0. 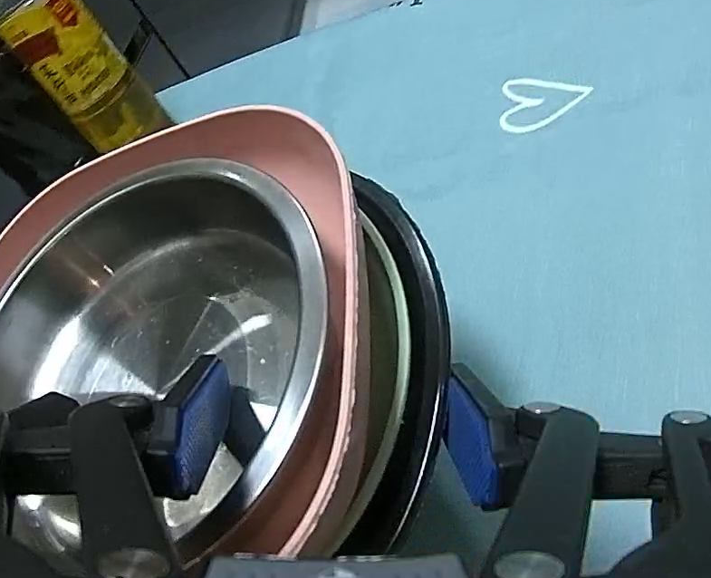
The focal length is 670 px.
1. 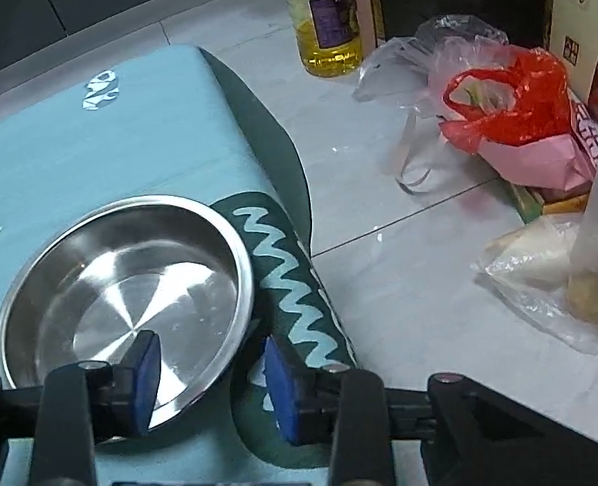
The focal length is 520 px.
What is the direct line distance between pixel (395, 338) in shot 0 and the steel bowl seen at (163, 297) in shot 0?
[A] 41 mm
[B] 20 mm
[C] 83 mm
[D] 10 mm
C
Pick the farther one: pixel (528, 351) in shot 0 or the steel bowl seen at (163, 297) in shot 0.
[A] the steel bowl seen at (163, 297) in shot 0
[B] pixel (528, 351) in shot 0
B
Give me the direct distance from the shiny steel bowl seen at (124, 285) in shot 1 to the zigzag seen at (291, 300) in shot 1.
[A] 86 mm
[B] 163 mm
A
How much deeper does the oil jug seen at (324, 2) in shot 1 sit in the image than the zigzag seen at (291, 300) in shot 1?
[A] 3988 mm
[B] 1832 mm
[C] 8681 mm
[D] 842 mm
D
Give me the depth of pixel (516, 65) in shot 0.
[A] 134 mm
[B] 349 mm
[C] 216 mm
B
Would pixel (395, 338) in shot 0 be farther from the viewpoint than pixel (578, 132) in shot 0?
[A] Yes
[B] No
B
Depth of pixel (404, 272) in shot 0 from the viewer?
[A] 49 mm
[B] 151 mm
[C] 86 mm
B
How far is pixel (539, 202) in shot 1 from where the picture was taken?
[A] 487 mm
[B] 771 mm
B
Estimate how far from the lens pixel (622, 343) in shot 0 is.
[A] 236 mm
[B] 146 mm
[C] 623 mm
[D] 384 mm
A
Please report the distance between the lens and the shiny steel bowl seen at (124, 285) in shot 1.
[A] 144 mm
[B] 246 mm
B
